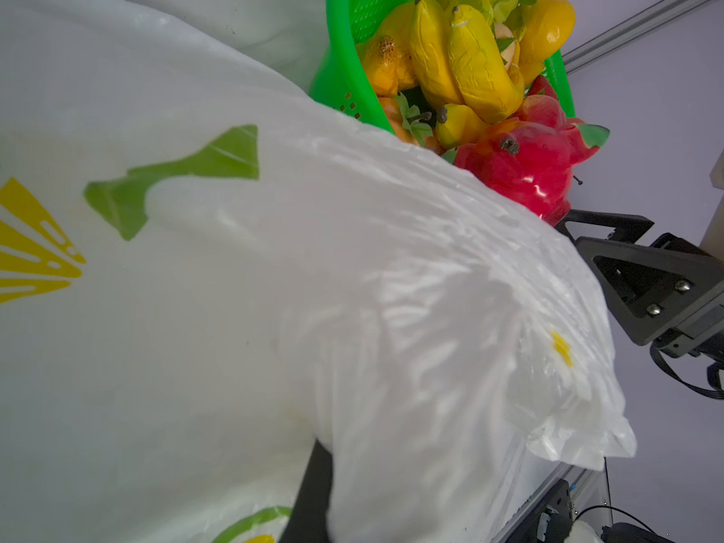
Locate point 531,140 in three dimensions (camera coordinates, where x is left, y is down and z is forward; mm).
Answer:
(-123, -89, 232)

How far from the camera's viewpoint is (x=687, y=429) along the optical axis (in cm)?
60.9

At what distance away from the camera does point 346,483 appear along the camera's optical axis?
7.0cm

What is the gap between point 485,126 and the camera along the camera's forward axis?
29.5 centimetres

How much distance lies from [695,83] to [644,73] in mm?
77

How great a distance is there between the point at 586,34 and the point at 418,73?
0.602 m

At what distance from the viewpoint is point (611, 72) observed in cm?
64.7

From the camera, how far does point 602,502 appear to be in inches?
27.01

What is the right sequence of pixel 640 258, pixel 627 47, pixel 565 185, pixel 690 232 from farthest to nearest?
pixel 627 47
pixel 690 232
pixel 565 185
pixel 640 258

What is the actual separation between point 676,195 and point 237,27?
75.7 centimetres

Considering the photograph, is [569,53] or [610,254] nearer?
[610,254]

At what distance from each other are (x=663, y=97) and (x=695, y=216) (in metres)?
0.209

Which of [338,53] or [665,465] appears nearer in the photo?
[338,53]

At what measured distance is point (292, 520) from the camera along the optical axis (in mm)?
61

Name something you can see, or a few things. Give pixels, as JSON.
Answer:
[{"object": "plastic bag", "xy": [335, 305]}]

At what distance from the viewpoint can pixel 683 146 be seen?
58.5 cm

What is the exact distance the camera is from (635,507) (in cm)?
67.5

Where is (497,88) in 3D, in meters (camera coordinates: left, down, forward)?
(-0.115, -0.147, 0.270)
